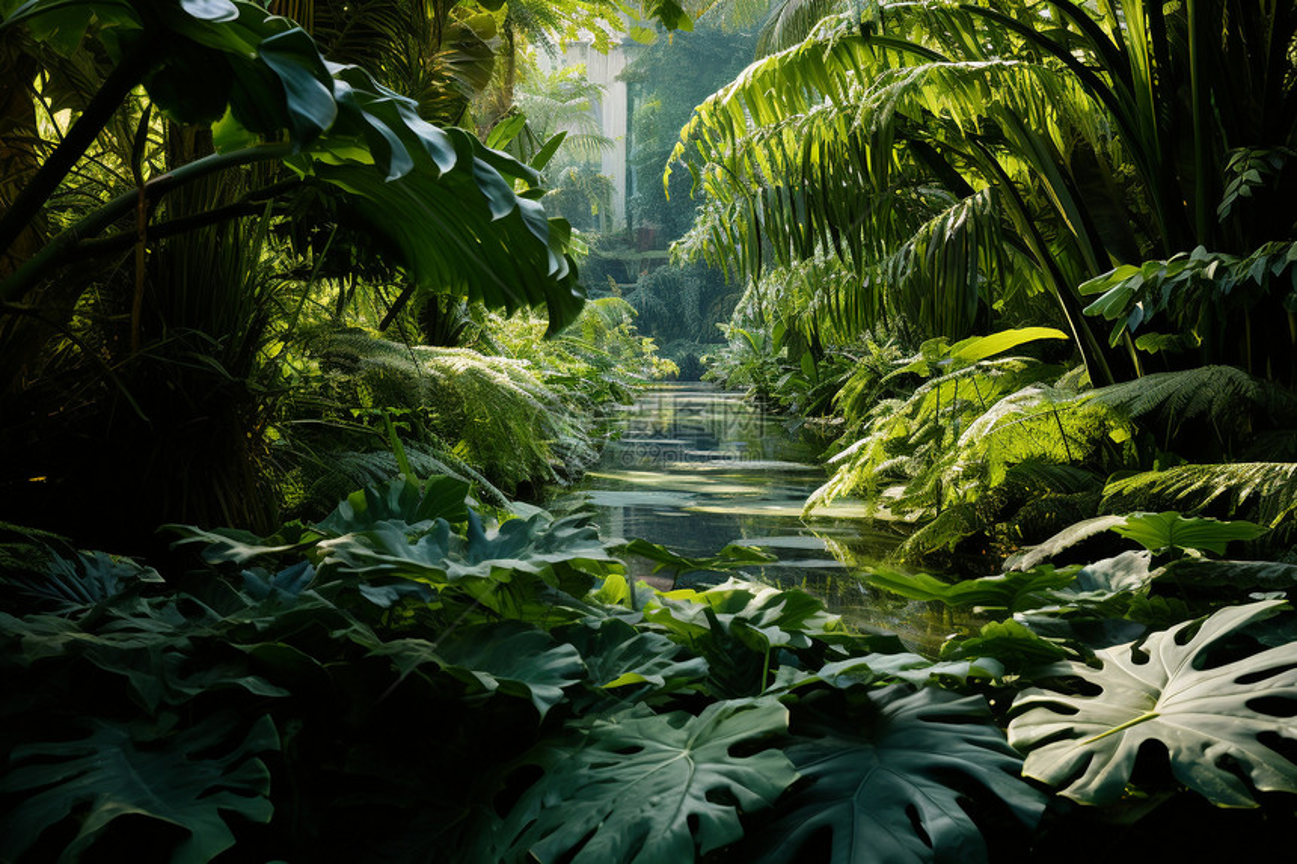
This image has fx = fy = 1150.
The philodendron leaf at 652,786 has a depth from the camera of 1.931 m.
